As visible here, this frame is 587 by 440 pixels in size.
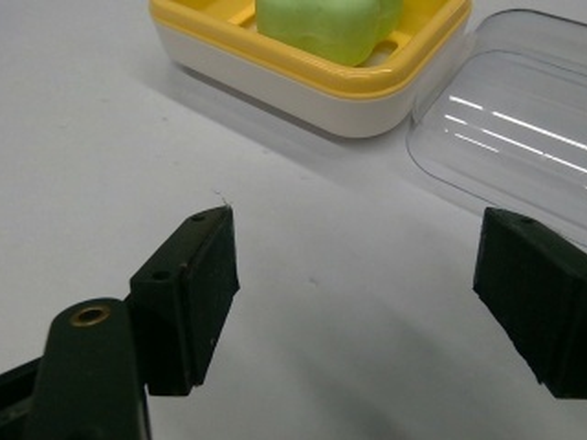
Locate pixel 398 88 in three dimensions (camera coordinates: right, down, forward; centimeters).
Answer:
(3.8, -4.7, 14.1)

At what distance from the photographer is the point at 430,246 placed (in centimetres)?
13.7

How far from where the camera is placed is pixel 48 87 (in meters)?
0.208

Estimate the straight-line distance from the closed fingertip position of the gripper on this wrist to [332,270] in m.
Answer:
0.027

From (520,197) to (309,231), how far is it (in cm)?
8.1

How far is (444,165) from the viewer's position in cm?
15.6

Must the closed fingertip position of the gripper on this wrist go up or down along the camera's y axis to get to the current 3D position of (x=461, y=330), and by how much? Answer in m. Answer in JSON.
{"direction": "down", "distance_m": 0.028}

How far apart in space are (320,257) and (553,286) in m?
0.080

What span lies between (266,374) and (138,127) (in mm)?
127

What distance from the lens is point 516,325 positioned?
7.9cm

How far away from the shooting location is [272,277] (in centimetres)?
13.7

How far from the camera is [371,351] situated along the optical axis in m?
0.120

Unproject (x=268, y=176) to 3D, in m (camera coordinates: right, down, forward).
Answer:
(-0.010, -0.017, 0.162)

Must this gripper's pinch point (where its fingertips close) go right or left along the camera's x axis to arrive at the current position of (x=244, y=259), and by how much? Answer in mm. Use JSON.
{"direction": "left", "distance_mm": 34}

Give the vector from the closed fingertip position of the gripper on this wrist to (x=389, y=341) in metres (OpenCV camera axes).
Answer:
(0.013, 0.031, 0.009)

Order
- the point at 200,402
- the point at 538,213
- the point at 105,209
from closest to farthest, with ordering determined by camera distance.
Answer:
the point at 200,402 → the point at 538,213 → the point at 105,209

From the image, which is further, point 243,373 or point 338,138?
point 338,138

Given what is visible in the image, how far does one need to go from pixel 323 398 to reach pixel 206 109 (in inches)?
5.36

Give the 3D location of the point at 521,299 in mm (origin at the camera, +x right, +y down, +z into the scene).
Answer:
(46, 16, 77)

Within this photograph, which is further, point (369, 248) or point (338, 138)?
point (338, 138)

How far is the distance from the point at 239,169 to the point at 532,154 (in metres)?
0.119

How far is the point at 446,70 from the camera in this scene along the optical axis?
0.171 m

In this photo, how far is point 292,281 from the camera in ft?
0.444

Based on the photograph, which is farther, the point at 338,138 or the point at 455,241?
the point at 338,138

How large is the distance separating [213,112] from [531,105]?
143 millimetres

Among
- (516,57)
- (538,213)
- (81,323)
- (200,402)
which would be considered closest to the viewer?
(81,323)

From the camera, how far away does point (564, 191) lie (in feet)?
0.470
